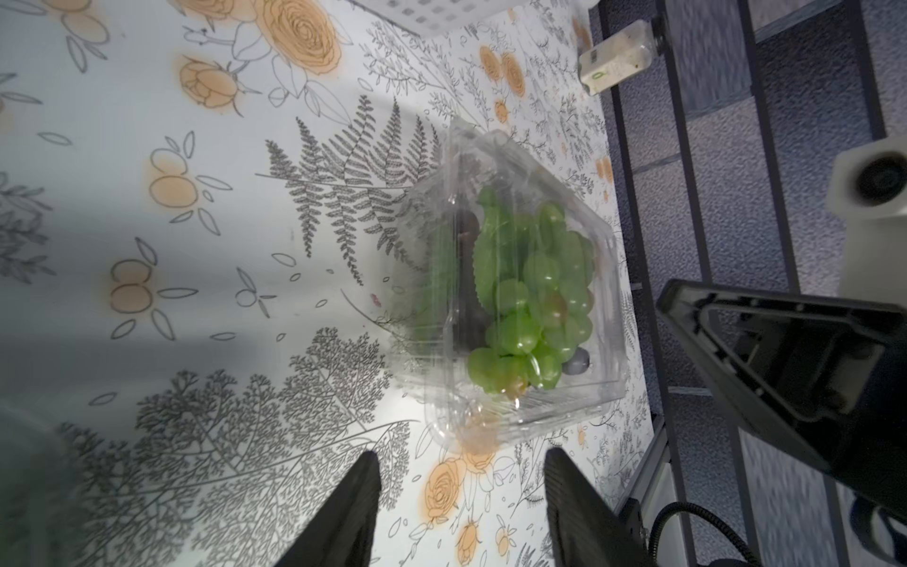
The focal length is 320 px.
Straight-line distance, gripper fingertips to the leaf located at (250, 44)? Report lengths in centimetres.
17.7
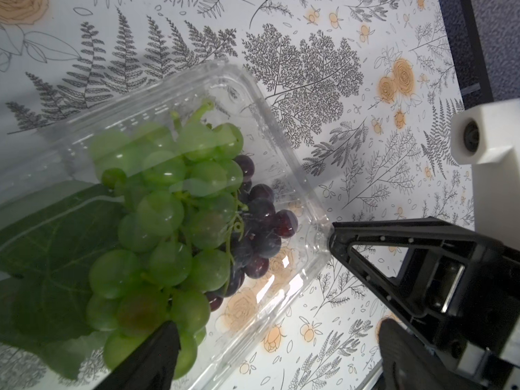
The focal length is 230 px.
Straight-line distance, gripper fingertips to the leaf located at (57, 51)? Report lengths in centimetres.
19.4
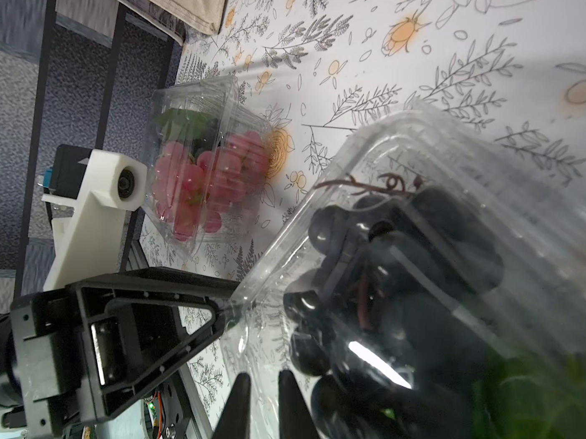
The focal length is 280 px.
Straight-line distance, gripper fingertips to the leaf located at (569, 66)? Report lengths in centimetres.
15.7
